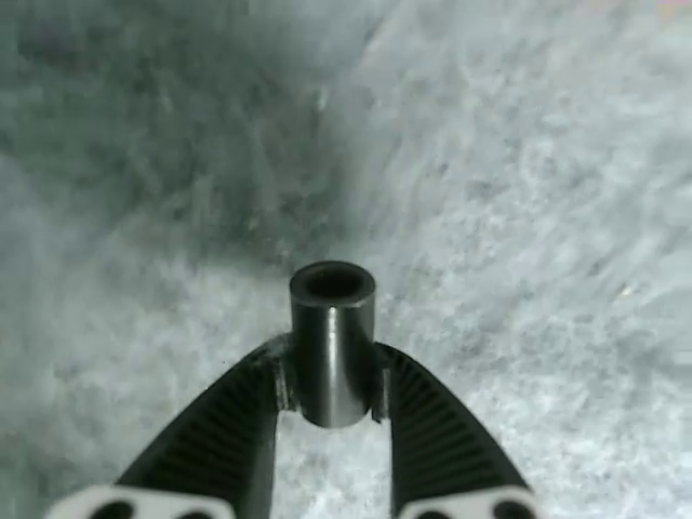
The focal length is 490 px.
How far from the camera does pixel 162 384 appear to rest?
15.3 centimetres

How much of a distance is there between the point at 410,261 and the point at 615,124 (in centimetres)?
7.5

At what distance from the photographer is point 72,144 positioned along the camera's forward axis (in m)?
0.14

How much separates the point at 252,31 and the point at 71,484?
15.1cm

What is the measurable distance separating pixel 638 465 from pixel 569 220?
89 mm

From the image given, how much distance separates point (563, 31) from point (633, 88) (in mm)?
28

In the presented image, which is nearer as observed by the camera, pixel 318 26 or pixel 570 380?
pixel 318 26

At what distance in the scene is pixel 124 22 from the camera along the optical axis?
136 millimetres

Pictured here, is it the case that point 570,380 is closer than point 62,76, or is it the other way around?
point 62,76

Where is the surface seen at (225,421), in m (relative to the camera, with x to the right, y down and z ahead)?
(-0.025, 0.031, 0.094)

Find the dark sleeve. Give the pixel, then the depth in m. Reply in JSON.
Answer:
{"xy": [332, 346], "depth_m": 0.106}

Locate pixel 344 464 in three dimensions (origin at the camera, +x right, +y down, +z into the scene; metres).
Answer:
(-0.004, 0.067, 0.161)

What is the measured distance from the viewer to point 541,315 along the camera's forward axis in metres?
0.16

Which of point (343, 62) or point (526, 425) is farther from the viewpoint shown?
point (526, 425)

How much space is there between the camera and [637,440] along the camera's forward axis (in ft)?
0.54

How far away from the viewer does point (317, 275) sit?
0.364 feet

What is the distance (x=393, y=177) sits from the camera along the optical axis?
5.84 inches

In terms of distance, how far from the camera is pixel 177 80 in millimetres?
140
